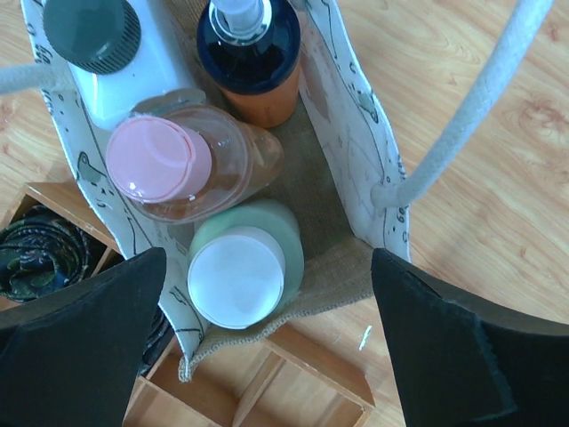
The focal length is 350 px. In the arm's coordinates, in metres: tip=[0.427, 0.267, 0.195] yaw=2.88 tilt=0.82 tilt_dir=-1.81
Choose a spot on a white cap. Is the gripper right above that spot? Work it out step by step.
White cap: at (238, 277)
Going straight down, the gripper lands at: (269, 250)
Error right in the picture ≈ -0.014 m
Error up in the picture ≈ -0.013 m
Picture right, in the arm's axes = (cos(yaw), sin(yaw)) = (cos(2.88), sin(2.88)) = (-0.966, 0.259)
Picture up, in the arm's axes = (-sin(yaw), cos(yaw)) = (-0.259, -0.966)
Move = error right × picture right + error up × picture up = -0.014 × (-0.966, 0.259) + (-0.013) × (-0.259, -0.966) = (0.017, 0.009) m
Goal = tip + move = (0.427, 0.267) + (0.017, 0.009) = (0.444, 0.276) m
Distance to move = √(0.017² + 0.009²) = 0.019 m
Lined up (within 0.02 m)? 0.019 < 0.02, so yes
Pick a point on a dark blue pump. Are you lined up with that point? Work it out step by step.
Dark blue pump: at (249, 48)
Going straight down, the gripper lands at: (269, 250)
Error right in the picture ≈ -0.008 m
Error up in the picture ≈ 0.093 m
Picture right, in the arm's axes = (cos(yaw), sin(yaw)) = (cos(2.88), sin(2.88)) = (-0.966, 0.259)
Picture up, in the arm's axes = (-sin(yaw), cos(yaw)) = (-0.259, -0.966)
Move = error right × picture right + error up × picture up = -0.008 × (-0.966, 0.259) + 0.093 × (-0.259, -0.966) = (-0.016, -0.092) m
Goal = tip + move = (0.427, 0.267) + (-0.016, -0.092) = (0.411, 0.175) m
Distance to move = √((-0.016)² + (-0.092)²) = 0.093 m
Lined up (within 0.02 m)? 0.093 ≥ 0.02, so no
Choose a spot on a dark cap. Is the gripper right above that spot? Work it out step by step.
Dark cap: at (98, 39)
Going straight down, the gripper lands at: (269, 250)
Error right in the picture ≈ -0.067 m
Error up in the picture ≈ 0.089 m
Picture right, in the arm's axes = (cos(yaw), sin(yaw)) = (cos(2.88), sin(2.88)) = (-0.966, 0.259)
Picture up, in the arm's axes = (-sin(yaw), cos(yaw)) = (-0.259, -0.966)
Move = error right × picture right + error up × picture up = -0.067 × (-0.966, 0.259) + 0.089 × (-0.259, -0.966) = (0.042, -0.103) m
Goal = tip + move = (0.427, 0.267) + (0.042, -0.103) = (0.469, 0.164) m
Distance to move = √(0.042² + (-0.103)²) = 0.111 m
Lined up (within 0.02 m)? 0.111 ≥ 0.02, so no
